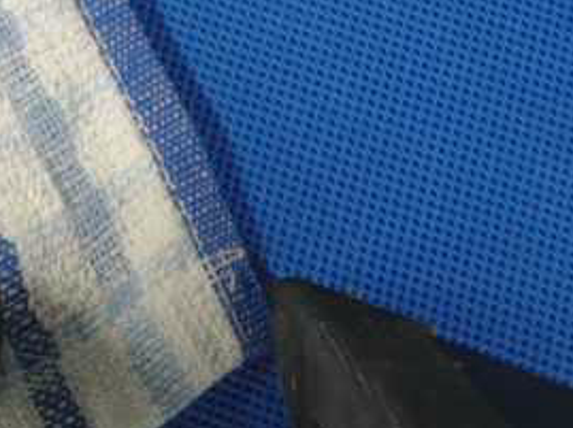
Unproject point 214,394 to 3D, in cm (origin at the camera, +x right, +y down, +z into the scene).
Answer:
(-0.8, 2.1, 16.0)

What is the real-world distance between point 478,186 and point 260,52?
31mm

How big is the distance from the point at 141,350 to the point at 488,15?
0.060m

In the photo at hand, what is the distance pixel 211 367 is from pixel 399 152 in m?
0.035

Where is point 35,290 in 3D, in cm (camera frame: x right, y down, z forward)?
(-2.9, 0.9, 15.8)

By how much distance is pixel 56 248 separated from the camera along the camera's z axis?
16.0 cm

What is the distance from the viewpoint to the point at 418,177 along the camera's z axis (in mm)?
169

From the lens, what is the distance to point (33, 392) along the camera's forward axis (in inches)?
6.25

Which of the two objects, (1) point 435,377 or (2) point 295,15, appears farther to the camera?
(2) point 295,15

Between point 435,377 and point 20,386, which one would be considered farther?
point 20,386

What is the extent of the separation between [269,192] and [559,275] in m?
0.036

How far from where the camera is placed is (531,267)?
168 millimetres

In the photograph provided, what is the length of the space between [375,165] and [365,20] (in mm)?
19

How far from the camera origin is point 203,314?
160mm

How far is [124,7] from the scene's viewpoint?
0.553 ft

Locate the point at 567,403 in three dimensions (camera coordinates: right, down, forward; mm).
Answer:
(21, 14, 105)

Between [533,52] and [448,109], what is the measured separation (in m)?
0.013

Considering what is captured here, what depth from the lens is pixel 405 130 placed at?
171mm

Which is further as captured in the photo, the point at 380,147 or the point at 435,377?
the point at 380,147

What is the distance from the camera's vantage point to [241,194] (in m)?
0.166

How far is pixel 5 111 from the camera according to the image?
16.3cm
